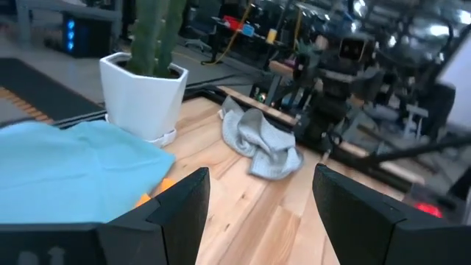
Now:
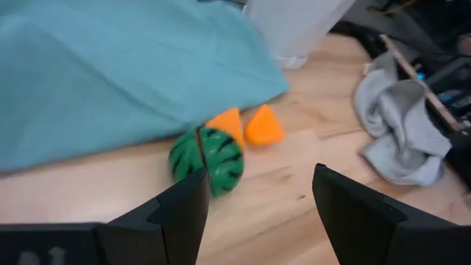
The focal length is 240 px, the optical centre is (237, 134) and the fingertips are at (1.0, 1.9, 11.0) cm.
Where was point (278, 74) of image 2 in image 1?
[161, 152]
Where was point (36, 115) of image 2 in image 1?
out of view
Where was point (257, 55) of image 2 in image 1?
[137, 147]
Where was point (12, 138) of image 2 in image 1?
out of view
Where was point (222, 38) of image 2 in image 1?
[101, 148]
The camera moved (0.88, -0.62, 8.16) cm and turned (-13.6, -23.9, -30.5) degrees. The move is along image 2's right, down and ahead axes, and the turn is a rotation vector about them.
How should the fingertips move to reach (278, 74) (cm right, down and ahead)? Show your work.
In image 1: (161, 152)
Lens distortion: small
With the camera's turn undone = (161, 152) rotated by (13.6, 23.9, 30.5) degrees = (275, 83)
Shift in y = 83 - 74 = 9 px, too small to triangulate
Estimated depth ~ 32.9 cm
Right of the camera = (x - centre x) * depth / focal length = (278 - 237) * 32.9 / 240 = 5.6 cm
Down from the camera = (y - centre y) * depth / focal length = (74 - 134) * 32.9 / 240 = -8.2 cm
Offset = (right, down, depth) - fingertips = (5.6, -8.2, 32.9) - (1.0, 1.9, 11.0) = (4.6, -10.1, 21.9) cm
Would closing now pinch that exact spot? no
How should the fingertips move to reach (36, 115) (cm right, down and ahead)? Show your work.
In image 1: out of view, so can't triangulate
Estimated depth ~ 18.1 cm
Right of the camera ~ -15.5 cm
Down from the camera ~ -1.5 cm
Offset = (right, down, depth) - fingertips = (-15.5, -1.5, 18.1) - (1.0, 1.9, 11.0) = (-16.5, -3.4, 7.1) cm
Would closing now pinch that exact spot? no
